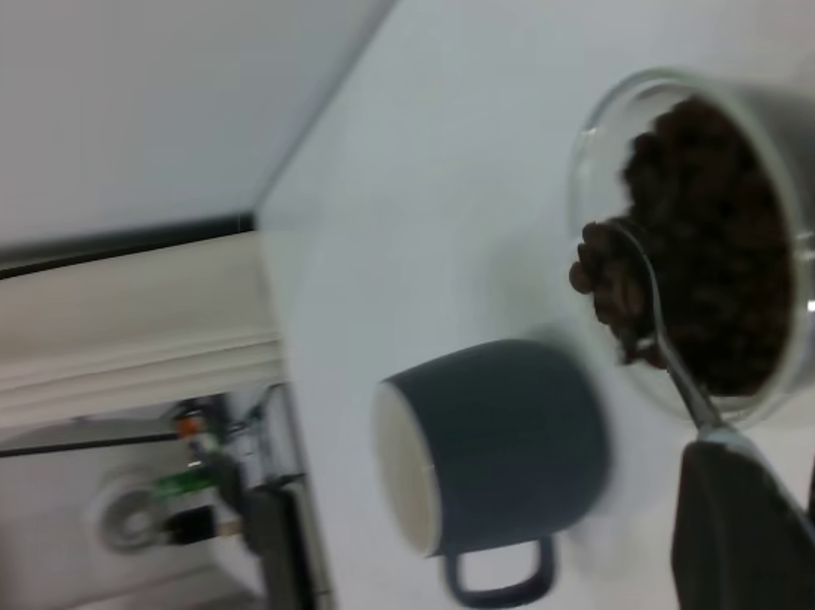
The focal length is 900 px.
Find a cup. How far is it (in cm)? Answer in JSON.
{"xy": [494, 455], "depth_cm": 37.8}
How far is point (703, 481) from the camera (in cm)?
11.2
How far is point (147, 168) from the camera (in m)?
0.789
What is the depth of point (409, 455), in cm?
40.2
